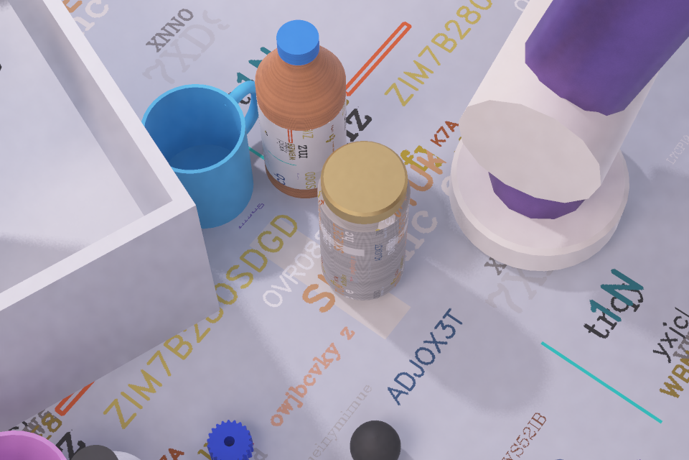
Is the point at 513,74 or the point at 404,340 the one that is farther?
the point at 404,340

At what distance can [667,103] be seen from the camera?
105.9 centimetres

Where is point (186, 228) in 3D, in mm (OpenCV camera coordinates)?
(-106, -1, 841)

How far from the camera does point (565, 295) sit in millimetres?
977

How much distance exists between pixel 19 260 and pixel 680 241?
524 mm

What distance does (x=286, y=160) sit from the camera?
97.0 centimetres

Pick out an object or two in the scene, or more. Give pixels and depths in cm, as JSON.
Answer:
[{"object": "bottle", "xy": [300, 108], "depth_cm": 90.8}, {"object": "mug", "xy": [204, 141], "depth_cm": 103.3}]

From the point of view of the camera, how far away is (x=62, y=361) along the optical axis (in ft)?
2.925

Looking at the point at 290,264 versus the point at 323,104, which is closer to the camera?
the point at 323,104

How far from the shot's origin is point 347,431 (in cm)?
92.8

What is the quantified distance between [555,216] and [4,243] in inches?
17.09

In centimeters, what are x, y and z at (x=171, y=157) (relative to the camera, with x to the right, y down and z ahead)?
(-14.2, -5.9, 103.0)

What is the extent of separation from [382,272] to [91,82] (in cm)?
25.1

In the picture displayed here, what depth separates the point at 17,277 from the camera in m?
0.984

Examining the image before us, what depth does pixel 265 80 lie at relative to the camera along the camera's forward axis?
2.992 ft

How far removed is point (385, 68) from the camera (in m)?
1.077

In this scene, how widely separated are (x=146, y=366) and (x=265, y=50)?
30.2cm

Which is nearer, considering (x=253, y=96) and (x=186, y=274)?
(x=186, y=274)
